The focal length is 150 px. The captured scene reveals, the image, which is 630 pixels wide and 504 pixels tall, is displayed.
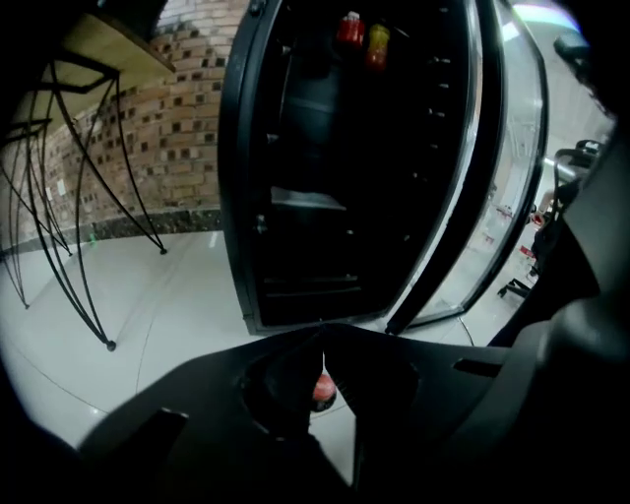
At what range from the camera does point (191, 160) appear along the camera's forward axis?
19.73 inches

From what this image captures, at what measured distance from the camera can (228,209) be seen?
0.539ft

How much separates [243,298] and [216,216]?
63.4cm

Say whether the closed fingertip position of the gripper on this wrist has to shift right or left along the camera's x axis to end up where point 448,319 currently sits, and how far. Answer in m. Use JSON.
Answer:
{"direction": "right", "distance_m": 0.490}

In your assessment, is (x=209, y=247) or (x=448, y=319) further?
(x=209, y=247)

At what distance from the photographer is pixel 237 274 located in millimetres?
213

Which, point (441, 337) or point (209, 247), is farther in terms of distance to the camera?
point (209, 247)

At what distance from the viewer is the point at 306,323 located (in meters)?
0.337

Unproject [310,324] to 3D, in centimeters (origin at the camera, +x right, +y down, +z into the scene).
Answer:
(-1.6, 18.1, 33.9)

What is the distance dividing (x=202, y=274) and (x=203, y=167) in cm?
49.3

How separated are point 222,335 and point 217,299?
12.0 centimetres

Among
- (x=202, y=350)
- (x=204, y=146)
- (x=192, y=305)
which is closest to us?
(x=202, y=350)

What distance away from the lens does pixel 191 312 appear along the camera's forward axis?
0.342m

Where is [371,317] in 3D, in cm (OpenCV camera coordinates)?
(16.1, 19.8, 40.0)

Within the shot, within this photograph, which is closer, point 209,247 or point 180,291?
point 180,291

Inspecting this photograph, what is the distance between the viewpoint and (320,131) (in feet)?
1.216

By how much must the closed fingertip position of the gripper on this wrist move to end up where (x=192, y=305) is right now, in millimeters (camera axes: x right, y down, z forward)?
(-387, 116, 249)

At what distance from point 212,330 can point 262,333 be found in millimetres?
151

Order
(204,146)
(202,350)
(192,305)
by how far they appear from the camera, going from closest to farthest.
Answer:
(202,350), (192,305), (204,146)

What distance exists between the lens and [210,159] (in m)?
0.534

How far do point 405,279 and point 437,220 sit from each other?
15.7 cm

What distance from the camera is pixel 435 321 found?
0.386 meters

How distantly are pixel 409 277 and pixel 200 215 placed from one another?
0.914 m

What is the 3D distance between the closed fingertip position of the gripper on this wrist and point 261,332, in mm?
292

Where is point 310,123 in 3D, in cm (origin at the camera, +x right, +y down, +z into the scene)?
(-1.8, -36.7, 35.1)

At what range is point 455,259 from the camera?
224 millimetres

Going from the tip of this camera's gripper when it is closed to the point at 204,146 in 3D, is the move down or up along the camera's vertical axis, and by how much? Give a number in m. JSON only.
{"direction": "up", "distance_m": 0.525}
